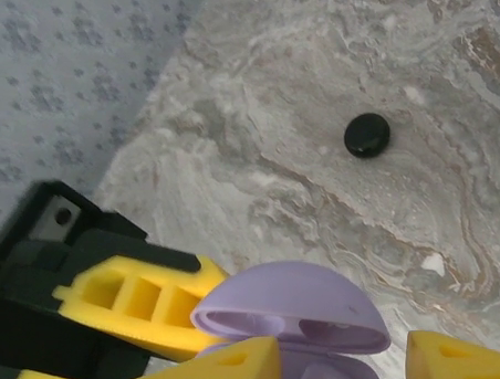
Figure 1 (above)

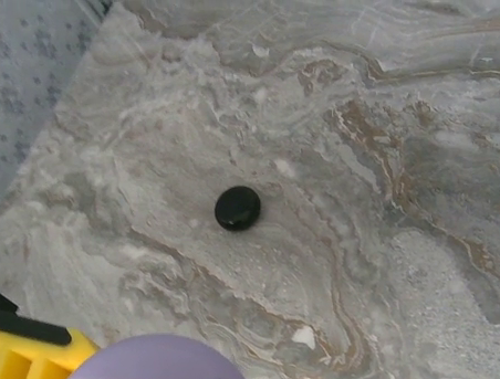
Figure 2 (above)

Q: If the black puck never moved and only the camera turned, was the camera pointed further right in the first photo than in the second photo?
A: no
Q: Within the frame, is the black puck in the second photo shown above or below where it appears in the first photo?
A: below
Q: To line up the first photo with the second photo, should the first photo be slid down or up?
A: down
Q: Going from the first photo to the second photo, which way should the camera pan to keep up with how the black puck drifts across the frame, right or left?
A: left
